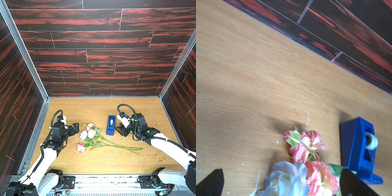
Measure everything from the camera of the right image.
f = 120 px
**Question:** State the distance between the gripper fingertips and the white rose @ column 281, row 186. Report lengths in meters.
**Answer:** 0.111 m.

